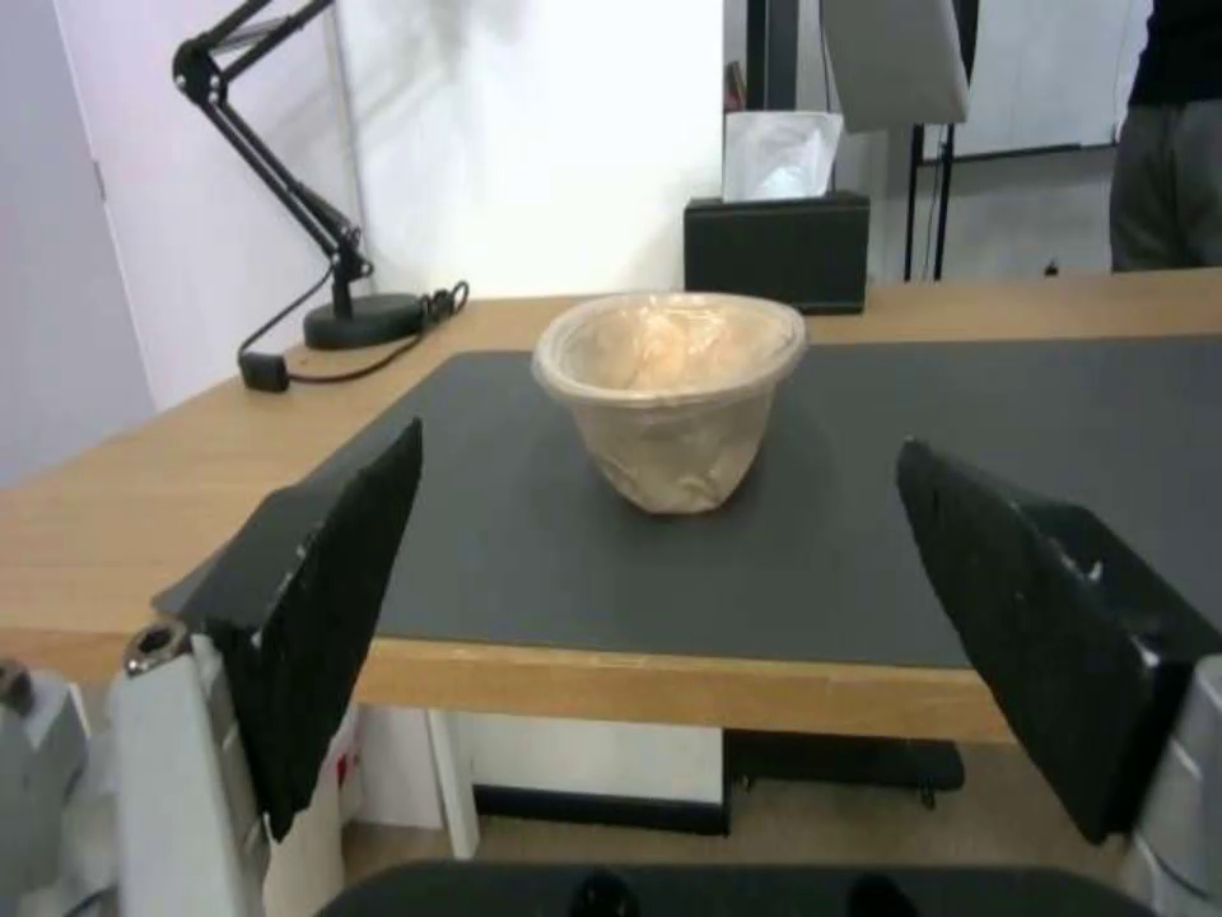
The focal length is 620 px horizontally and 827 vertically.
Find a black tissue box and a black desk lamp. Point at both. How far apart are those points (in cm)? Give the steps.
Black tissue box: at (796, 252), depth ≈ 67.3 cm
Black desk lamp: at (350, 322), depth ≈ 71.1 cm
Difference across the image ≈ 50.3 cm
Depth difference = 71.1 − 67.3 = 3.8 cm
Distance = √(difference across the image² + depth difference²) = √(50.3² + 3.8²) = 50.4 cm
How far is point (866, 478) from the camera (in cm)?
36.2
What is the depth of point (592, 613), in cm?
28.5
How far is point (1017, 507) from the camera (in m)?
0.094
